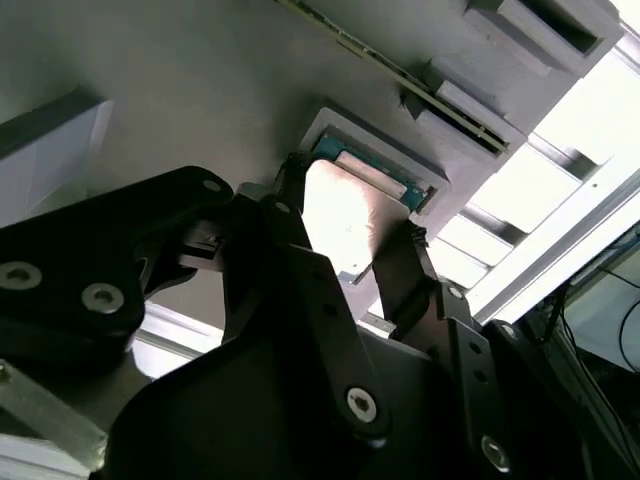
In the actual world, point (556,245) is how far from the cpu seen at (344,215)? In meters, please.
0.112
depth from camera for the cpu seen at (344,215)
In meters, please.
0.147
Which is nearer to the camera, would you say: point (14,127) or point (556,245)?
point (14,127)
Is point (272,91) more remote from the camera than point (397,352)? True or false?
True
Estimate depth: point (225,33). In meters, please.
0.133
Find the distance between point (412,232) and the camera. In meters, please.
0.145
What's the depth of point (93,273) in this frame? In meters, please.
0.068
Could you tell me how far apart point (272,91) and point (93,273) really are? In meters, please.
0.099
